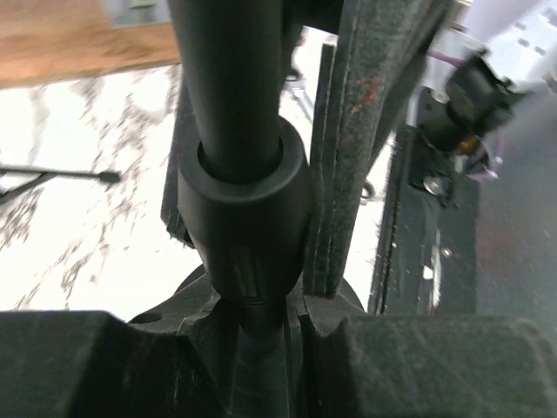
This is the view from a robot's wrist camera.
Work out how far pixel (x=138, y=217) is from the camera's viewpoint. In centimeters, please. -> ~36.6cm
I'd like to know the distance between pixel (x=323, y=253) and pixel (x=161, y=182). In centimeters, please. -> ~35.2cm
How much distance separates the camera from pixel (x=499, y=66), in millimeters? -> ~382mm
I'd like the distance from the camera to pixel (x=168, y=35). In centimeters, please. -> ~45.9cm
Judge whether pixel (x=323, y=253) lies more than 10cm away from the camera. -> no
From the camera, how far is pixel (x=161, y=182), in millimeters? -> ~387mm
